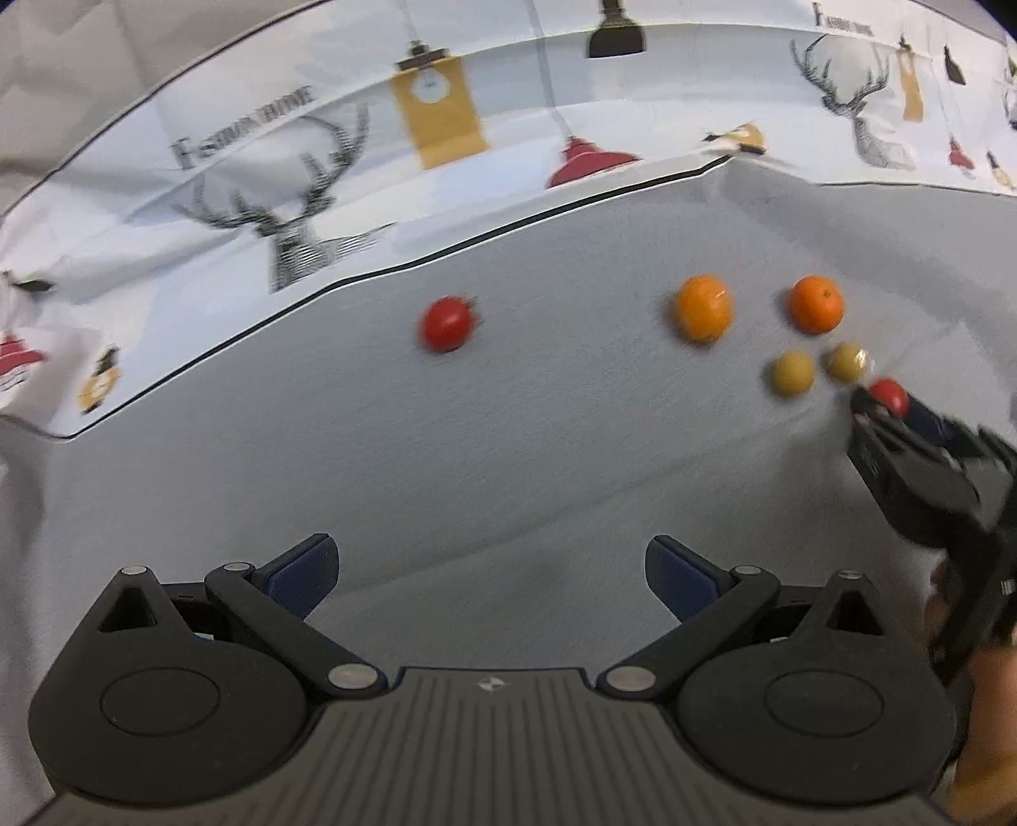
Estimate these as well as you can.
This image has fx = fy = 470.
Which side of the image would the red fruit near (450, 319) move toward on its way to the yellow fruit near (792, 374), the left or the right?
Options: right | left
right
To get the grey cloth near (492, 488) over to the yellow fruit near (792, 374), would it have to go right or left in the image?
Options: left | right
right
To bring the red fruit near (450, 319) over to the grey cloth near (492, 488), does the robot need to move it down or up in the image?
Options: up | down
down
